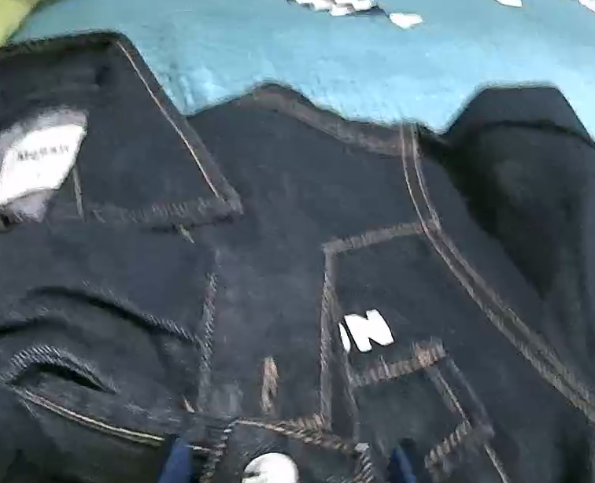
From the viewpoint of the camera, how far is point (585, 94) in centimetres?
32.7

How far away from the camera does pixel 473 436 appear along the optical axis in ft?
0.469

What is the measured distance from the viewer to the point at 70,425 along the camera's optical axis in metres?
0.133

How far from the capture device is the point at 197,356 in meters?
0.154

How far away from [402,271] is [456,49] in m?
0.236

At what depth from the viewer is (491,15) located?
0.412 meters

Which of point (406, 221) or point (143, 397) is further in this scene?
point (406, 221)

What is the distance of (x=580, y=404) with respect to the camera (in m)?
0.152

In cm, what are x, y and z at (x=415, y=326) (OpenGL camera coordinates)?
(4.3, -3.0, -17.1)

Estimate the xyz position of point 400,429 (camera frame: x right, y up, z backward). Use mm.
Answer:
(33, -59, -144)

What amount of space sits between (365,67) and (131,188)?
0.568 feet

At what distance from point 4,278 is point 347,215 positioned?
14.1 centimetres

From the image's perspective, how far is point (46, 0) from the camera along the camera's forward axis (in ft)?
1.280

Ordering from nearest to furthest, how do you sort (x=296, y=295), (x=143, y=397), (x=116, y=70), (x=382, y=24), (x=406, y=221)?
(x=143, y=397) < (x=296, y=295) < (x=406, y=221) < (x=116, y=70) < (x=382, y=24)

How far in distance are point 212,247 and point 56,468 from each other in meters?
0.101

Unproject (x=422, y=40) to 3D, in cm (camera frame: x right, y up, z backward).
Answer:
(9.3, 15.6, -34.1)

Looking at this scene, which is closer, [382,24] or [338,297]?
[338,297]

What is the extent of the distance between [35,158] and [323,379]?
7.18 inches

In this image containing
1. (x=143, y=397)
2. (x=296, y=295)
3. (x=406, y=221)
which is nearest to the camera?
(x=143, y=397)

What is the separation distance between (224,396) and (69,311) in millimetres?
63

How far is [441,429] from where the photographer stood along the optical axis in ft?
0.473

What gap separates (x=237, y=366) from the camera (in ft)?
0.503

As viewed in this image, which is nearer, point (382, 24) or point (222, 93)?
point (222, 93)
